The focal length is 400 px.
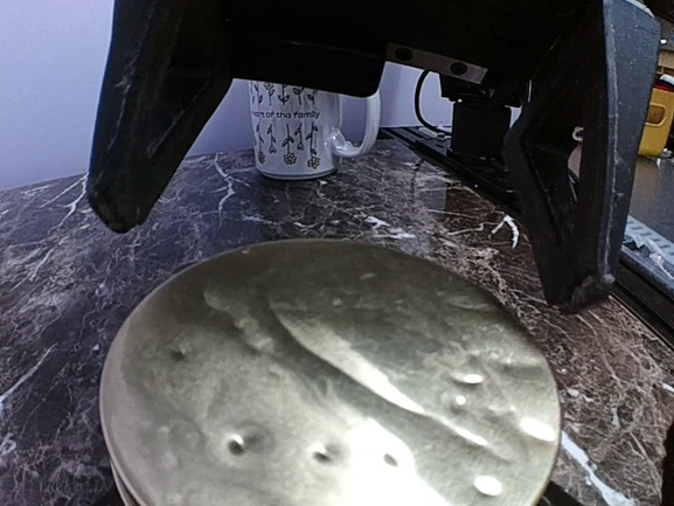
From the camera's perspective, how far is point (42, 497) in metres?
0.095

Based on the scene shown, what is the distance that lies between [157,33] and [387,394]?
3.04 inches

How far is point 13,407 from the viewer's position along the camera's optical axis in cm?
12.7

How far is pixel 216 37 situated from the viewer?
102 mm

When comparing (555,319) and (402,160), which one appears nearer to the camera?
(555,319)

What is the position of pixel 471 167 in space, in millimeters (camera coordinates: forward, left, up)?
(375, -132, 84)

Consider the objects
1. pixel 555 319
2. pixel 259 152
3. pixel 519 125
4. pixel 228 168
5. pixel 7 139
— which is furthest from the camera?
pixel 7 139

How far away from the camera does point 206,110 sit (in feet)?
0.351

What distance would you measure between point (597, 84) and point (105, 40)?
579mm

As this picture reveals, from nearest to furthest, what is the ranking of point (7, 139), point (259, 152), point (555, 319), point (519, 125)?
point (519, 125) < point (555, 319) < point (259, 152) < point (7, 139)

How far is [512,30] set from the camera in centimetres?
9.4

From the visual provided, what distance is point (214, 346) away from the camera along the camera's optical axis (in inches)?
2.60

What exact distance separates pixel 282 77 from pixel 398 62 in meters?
0.039

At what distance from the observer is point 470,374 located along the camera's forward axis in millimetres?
65

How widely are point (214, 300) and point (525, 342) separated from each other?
0.062 metres

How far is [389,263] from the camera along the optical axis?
0.297 feet

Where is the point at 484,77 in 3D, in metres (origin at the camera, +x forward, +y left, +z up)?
(0.120, -0.049, 0.059)

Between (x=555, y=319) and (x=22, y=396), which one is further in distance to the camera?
(x=555, y=319)

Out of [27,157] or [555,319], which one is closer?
[555,319]

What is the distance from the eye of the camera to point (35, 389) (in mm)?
138

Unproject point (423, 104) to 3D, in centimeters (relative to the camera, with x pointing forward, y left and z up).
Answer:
(59.9, -13.8, 23.5)

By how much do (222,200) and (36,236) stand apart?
0.172 metres

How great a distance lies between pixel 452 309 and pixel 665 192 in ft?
1.567
